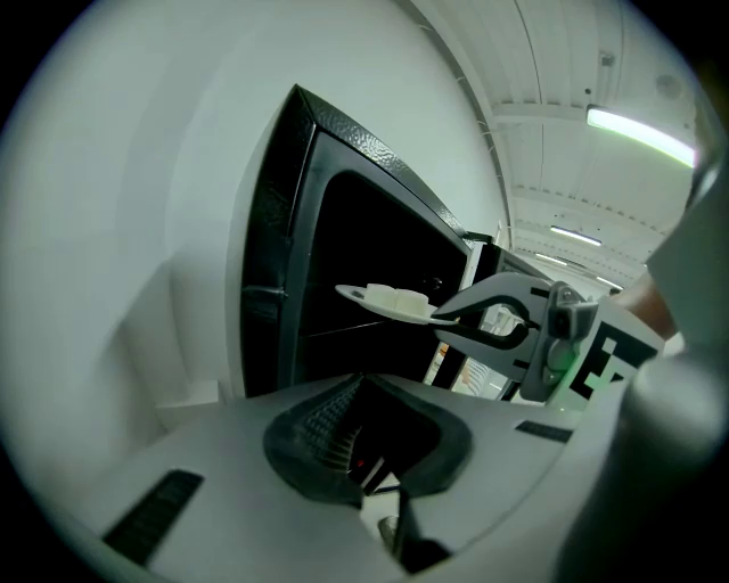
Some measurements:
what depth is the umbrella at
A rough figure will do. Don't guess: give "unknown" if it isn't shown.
unknown
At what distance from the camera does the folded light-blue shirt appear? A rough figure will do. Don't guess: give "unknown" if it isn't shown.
unknown
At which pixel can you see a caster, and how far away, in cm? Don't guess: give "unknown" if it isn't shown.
unknown
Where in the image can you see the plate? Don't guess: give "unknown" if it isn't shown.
(390,312)
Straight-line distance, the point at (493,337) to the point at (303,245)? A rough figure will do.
Roughly 18 cm.
